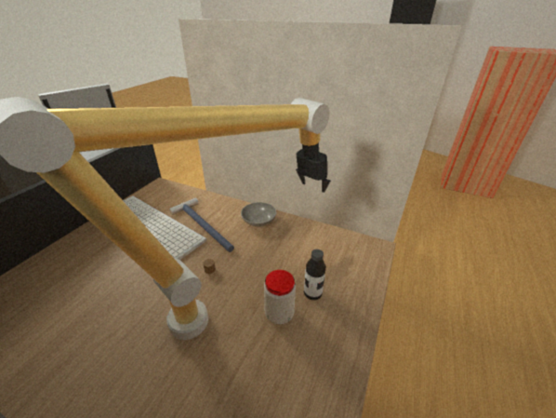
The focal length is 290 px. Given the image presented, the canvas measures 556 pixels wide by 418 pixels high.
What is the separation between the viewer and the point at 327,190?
1.36 metres

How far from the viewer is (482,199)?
238.0 centimetres

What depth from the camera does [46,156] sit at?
34.2 centimetres

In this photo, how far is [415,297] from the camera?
5.235 feet

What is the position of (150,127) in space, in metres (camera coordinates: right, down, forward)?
(-0.190, -0.122, 0.430)

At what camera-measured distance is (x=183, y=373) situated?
0.63 m

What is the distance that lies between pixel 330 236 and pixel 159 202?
0.69m

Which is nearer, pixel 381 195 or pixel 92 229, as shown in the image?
pixel 92 229

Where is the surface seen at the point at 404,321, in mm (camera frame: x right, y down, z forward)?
(640, 567, 1475)

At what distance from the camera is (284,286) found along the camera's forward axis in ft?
2.19

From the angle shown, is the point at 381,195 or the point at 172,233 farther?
the point at 381,195

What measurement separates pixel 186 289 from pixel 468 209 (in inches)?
92.45

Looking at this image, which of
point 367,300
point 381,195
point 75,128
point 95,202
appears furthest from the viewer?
point 381,195

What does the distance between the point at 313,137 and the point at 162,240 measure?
1.937ft

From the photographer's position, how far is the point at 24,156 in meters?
0.33

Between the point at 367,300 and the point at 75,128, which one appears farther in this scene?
the point at 367,300

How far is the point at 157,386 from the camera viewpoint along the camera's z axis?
0.61 metres

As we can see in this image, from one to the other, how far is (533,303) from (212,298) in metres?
1.75

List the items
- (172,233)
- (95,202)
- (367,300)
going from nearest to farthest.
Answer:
(95,202)
(367,300)
(172,233)

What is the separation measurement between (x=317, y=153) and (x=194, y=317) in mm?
525

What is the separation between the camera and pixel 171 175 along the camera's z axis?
2683mm

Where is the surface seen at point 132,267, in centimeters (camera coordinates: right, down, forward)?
(-44.2, 17.8, 87.7)

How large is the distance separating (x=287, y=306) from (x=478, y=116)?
87.87 inches
